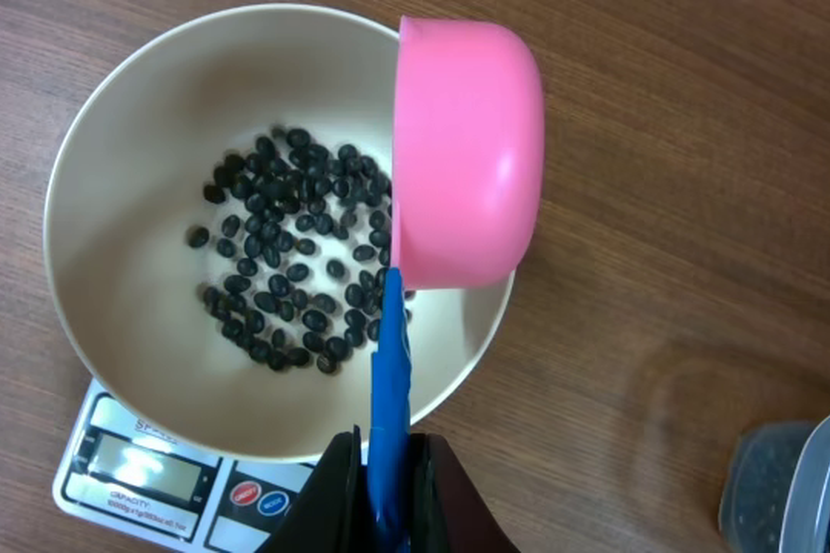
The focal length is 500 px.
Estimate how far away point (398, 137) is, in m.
0.11
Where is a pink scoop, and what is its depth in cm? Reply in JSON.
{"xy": [468, 155], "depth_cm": 10.7}
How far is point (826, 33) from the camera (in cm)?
33.0
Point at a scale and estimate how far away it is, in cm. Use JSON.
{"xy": [194, 500], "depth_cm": 24.2}
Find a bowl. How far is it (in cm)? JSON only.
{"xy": [255, 68], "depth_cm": 20.9}
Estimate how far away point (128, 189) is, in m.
0.20
